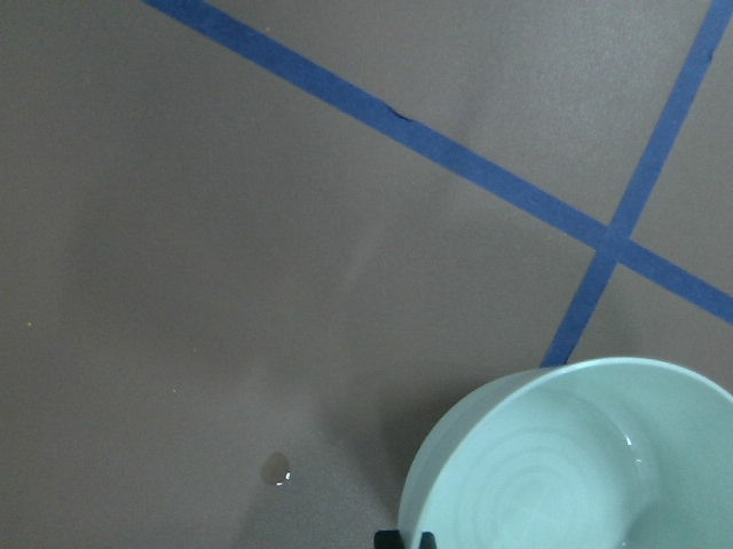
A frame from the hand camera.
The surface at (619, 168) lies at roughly 20 cm from the camera.
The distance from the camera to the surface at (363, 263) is 19 cm.
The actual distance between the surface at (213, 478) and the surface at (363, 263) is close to 9 cm.
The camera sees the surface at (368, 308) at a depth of 19 cm.
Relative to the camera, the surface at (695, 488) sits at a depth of 18 cm.
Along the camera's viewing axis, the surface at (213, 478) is 19 cm out.
